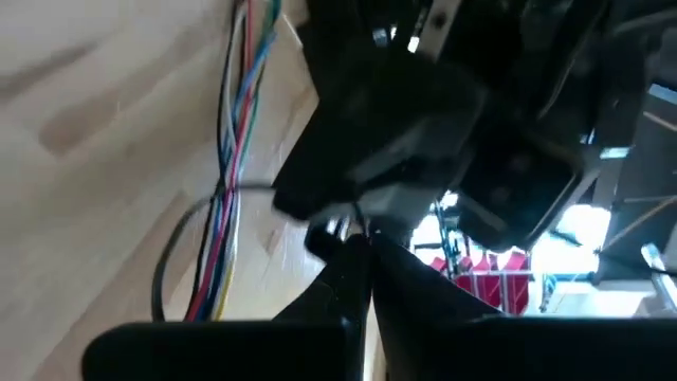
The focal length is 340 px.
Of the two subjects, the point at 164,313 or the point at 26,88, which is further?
the point at 164,313

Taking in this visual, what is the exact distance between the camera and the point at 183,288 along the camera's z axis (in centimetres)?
16.8

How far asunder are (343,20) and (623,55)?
0.801 feet

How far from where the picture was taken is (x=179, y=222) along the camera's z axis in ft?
0.55

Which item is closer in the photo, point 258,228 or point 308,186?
point 308,186

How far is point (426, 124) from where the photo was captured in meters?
0.12

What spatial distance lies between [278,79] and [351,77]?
0.16m

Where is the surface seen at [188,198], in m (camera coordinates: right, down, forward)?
(-0.078, 0.003, 0.177)

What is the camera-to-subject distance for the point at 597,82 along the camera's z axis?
0.578 ft

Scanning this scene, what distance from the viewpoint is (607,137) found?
0.18m

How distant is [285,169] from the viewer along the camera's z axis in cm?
9.8

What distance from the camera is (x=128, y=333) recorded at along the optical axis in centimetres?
3.4

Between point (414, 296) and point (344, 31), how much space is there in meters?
0.33

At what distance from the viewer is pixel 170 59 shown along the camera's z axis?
6.86 inches

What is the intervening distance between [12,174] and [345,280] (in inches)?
4.56

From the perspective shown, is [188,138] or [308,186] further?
[188,138]

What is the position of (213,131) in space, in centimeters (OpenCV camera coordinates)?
(-7.3, -3.5, 19.9)

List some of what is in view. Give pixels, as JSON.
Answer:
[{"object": "thin strand", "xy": [358, 210]}, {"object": "wires", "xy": [239, 139]}]
